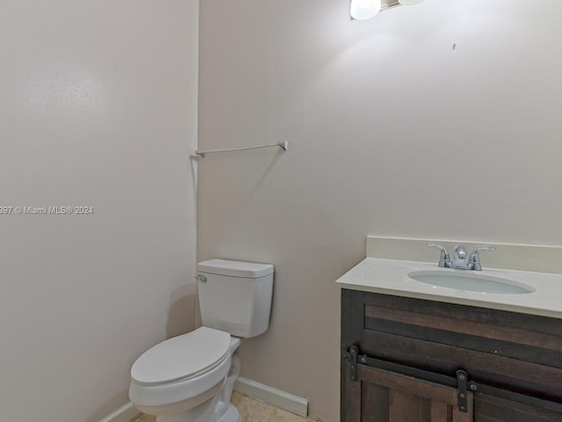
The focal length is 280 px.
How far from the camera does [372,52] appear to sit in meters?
1.32

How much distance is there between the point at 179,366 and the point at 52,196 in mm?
883

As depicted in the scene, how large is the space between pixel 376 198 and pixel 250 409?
1317 millimetres

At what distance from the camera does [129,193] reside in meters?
1.47

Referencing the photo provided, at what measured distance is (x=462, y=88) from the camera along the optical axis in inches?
45.4

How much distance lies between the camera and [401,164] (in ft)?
4.15

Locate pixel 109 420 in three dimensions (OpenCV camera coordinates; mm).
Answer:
(-829, 1013, 1354)

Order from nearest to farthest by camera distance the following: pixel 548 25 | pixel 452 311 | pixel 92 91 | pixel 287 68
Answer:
pixel 452 311
pixel 548 25
pixel 92 91
pixel 287 68

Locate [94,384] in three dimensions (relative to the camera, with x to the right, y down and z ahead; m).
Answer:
(-0.87, 0.81, 1.31)

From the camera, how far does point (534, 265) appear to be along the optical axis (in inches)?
40.4

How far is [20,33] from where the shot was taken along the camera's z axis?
1072mm

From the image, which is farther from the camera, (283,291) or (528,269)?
(283,291)

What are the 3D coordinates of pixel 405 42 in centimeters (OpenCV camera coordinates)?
(57, -76, 125)

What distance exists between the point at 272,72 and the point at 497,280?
1.46 m

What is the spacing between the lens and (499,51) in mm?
1091

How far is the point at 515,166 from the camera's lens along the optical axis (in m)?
1.07

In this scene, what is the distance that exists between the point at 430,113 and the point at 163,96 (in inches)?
56.5

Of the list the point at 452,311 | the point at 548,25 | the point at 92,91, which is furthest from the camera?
the point at 92,91

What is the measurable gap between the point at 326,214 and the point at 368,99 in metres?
0.59

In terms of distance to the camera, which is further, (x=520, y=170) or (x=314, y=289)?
(x=314, y=289)

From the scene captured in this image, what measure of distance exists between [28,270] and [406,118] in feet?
5.61

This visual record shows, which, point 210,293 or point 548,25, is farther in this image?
point 210,293

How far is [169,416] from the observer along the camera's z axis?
1163 mm
